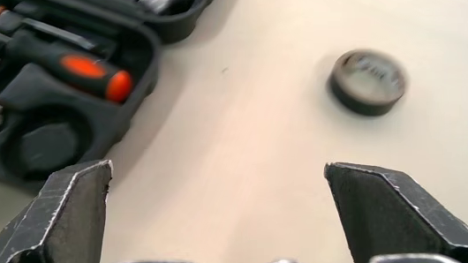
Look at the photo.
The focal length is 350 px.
Looking at this photo, what's the depth of the tape roll seen at (368, 82) (cm)? Leave out the unit.
26.1
Planning a pinch grasp on the tape roll seen at (368, 82): how wide is it (cm)? Leave out the unit.
5.3
